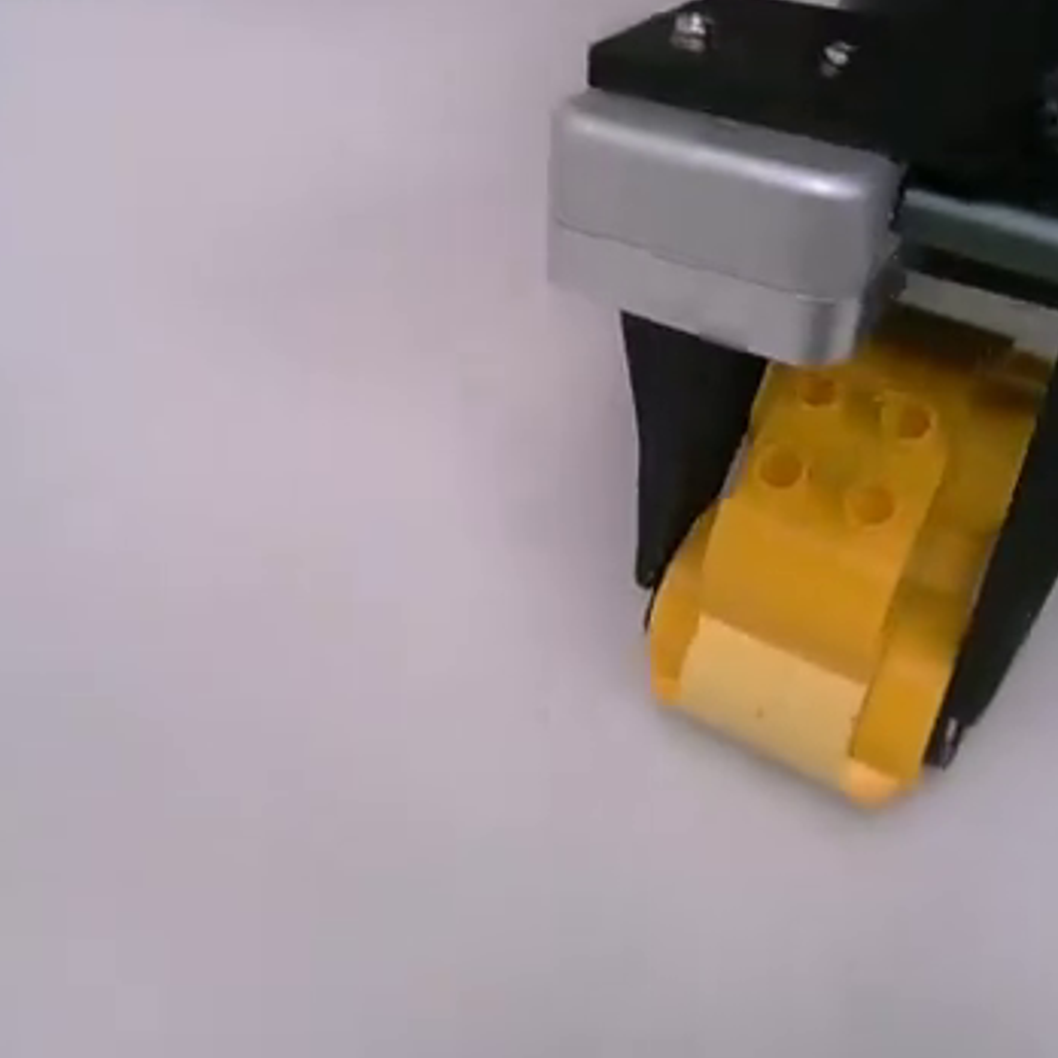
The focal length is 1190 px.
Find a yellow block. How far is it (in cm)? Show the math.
Position in the image: (813, 609)
Opposite edges: (766, 753), (912, 311)
Apparent span = √((912 − 766)² + (753 − 311)²) = 465 px
True span ≈ 8.6 cm
Depth = focal length × true span / apparent span = 1190 × 8.6 / 465 = 22.0 cm
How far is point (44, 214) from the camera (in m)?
0.356
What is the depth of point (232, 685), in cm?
27.5
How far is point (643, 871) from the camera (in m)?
0.235
